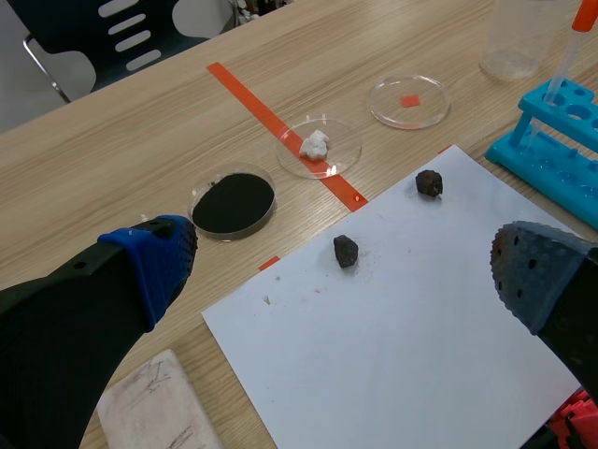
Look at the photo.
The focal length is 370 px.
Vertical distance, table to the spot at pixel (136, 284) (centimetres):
20.7
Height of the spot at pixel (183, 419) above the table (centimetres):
1.6
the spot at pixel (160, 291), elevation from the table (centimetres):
20.0
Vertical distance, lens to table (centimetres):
28.5
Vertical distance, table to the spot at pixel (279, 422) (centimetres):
0.0
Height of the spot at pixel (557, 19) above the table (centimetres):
6.5
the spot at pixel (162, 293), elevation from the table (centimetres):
19.8
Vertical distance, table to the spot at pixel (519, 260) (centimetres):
19.6
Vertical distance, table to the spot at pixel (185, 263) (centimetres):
19.5
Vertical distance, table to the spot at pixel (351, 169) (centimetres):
0.0
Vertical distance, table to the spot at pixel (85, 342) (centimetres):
21.5
